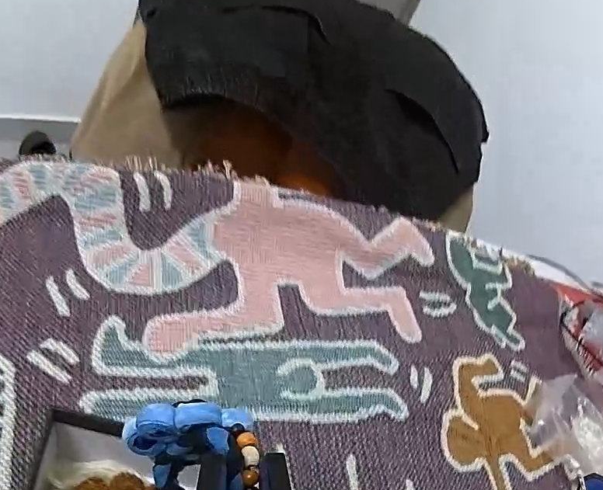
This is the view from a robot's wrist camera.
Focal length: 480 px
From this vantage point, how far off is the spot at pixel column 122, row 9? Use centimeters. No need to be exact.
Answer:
132 centimeters
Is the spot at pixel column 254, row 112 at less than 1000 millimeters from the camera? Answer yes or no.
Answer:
Yes
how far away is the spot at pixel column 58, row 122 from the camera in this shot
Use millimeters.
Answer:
1509 millimeters
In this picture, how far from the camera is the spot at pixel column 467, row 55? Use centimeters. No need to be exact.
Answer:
132 centimeters
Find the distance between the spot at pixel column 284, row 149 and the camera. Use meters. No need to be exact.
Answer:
0.65 meters
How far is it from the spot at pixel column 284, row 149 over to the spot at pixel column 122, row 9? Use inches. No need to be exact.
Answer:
42 inches
